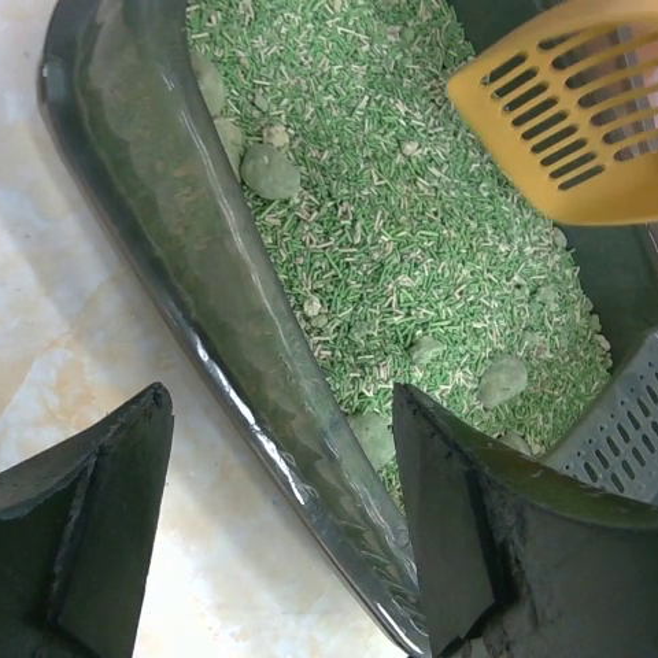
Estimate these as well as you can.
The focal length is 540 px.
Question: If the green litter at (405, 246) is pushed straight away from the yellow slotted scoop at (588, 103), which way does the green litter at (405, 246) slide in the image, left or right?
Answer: left

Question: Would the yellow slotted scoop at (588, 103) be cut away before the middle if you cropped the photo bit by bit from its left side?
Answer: no

